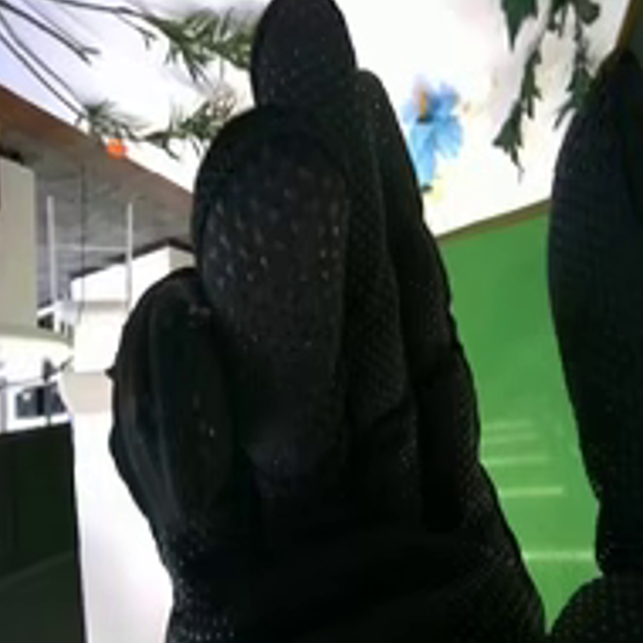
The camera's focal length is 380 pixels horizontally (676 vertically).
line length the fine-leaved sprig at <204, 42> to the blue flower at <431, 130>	0.135 meters
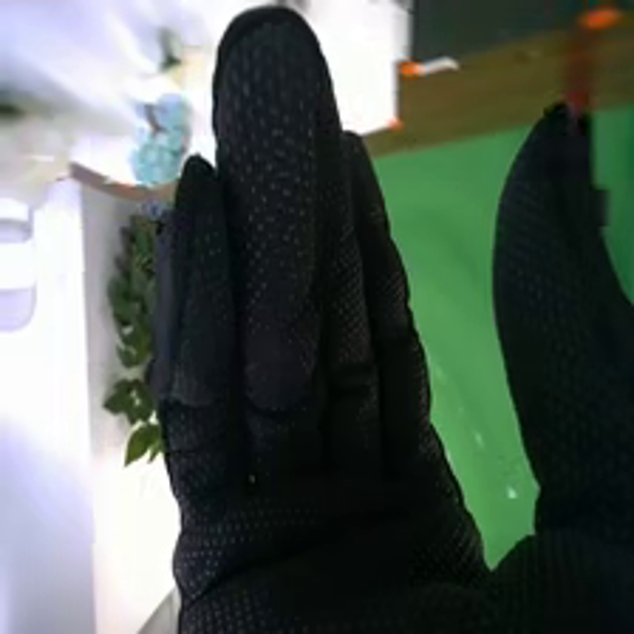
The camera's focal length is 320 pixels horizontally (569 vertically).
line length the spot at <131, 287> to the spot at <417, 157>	2.644 meters
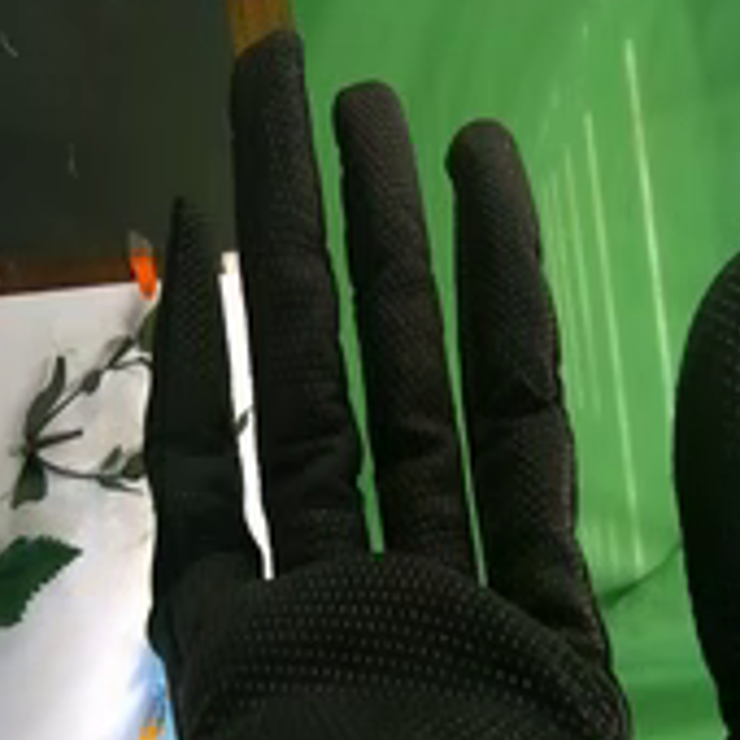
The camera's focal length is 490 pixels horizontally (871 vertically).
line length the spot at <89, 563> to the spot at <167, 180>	0.123 meters
